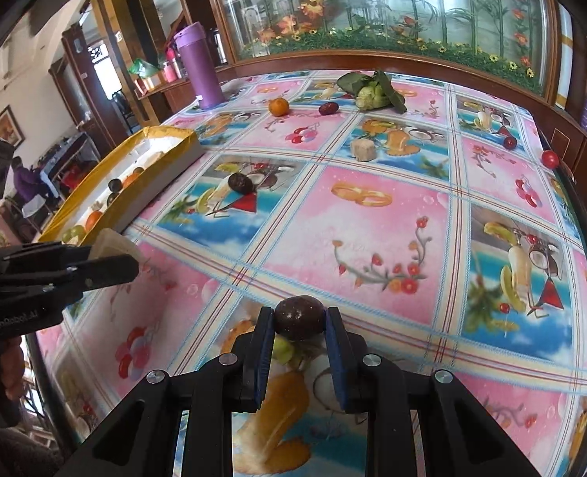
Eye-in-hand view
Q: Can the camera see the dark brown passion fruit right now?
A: Yep.
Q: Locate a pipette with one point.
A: Pipette not found.
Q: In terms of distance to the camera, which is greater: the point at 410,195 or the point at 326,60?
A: The point at 326,60.
